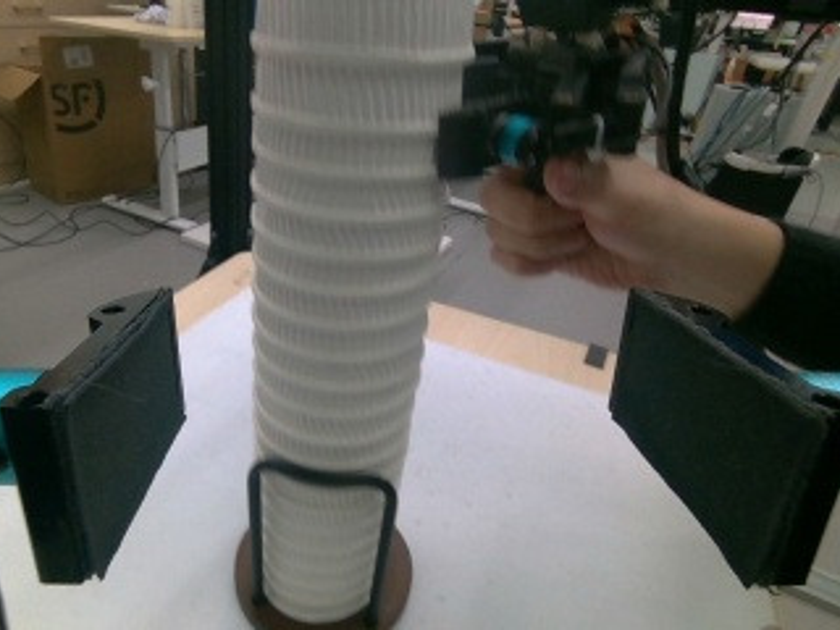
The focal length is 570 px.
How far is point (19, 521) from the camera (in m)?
0.368
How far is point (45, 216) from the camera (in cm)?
233.6
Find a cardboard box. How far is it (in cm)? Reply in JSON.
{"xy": [77, 103], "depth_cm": 233.3}
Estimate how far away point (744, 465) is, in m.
0.070
